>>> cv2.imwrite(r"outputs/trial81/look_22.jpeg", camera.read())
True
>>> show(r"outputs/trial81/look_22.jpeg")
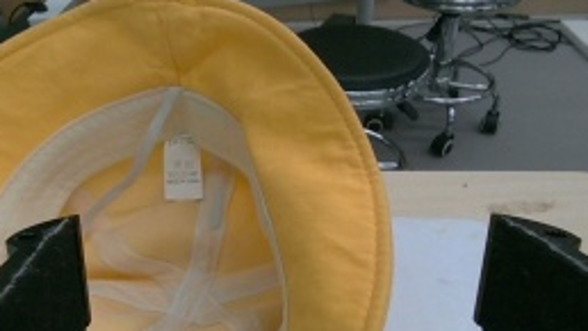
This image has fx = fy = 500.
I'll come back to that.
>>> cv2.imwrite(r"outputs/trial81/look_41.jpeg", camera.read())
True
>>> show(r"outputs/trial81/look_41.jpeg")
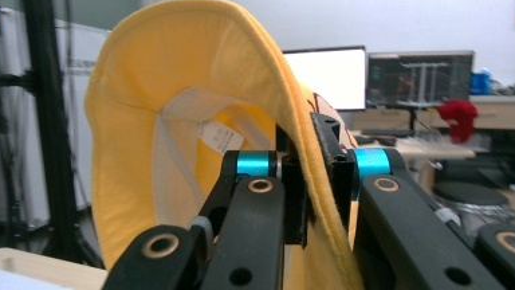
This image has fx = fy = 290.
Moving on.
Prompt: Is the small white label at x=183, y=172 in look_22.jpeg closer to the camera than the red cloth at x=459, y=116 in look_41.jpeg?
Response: yes

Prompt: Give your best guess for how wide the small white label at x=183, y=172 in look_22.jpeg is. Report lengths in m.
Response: ~0.020 m

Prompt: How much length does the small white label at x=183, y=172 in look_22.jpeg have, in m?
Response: ~0.032 m

